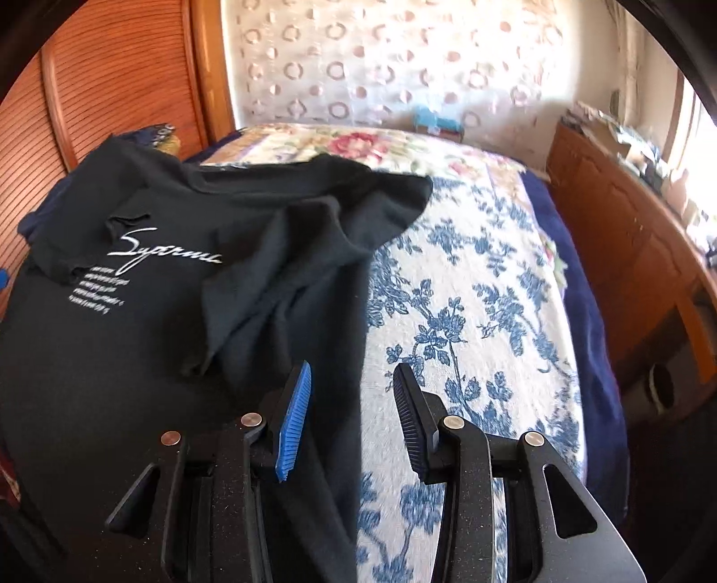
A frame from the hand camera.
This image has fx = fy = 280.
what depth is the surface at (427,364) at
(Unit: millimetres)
~147 millimetres

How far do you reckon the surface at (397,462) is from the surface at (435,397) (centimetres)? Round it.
~5 centimetres

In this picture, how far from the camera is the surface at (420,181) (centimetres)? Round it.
~21 centimetres

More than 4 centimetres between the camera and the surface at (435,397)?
Yep

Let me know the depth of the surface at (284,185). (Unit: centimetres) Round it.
~27 centimetres

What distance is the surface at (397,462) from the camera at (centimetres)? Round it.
~11 centimetres

